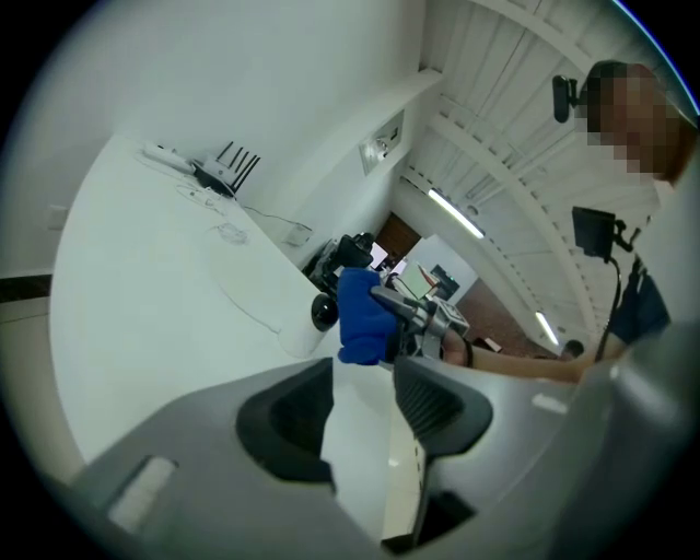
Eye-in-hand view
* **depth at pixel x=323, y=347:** 33.5cm
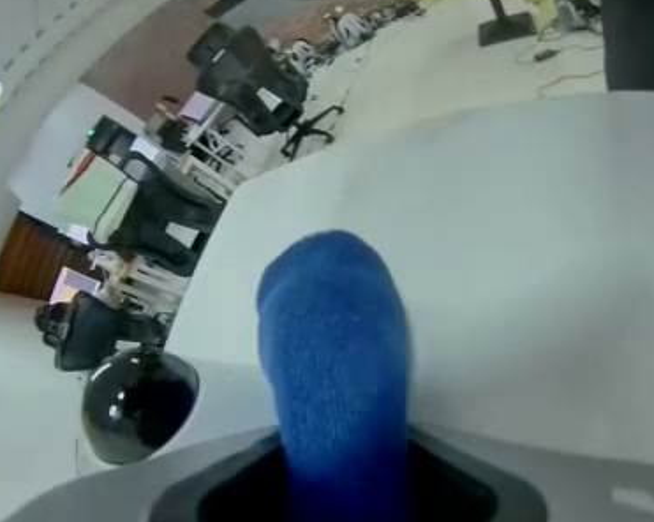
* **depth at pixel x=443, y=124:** 18.5cm
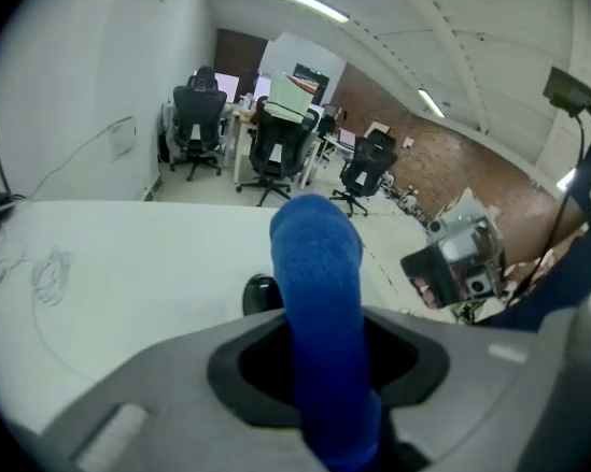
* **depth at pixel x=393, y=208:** 306.6cm
